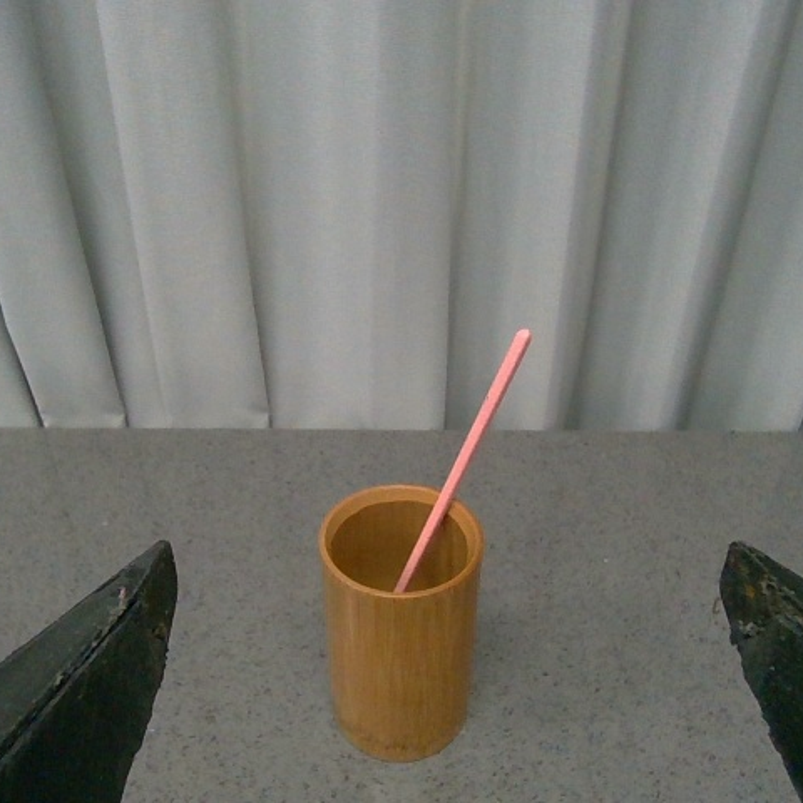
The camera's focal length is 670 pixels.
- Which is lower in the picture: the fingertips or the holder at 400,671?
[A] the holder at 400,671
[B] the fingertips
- A
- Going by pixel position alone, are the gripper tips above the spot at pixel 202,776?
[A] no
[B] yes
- B
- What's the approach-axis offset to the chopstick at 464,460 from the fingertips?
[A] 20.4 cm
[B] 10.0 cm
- A
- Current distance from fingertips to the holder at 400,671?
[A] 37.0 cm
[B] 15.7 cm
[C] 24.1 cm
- C
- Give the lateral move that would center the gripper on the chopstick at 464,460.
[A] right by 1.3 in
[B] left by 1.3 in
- A
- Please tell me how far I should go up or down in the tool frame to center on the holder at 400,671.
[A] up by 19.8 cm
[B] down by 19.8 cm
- B
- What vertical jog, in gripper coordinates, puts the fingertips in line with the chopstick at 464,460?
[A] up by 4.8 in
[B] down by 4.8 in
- B
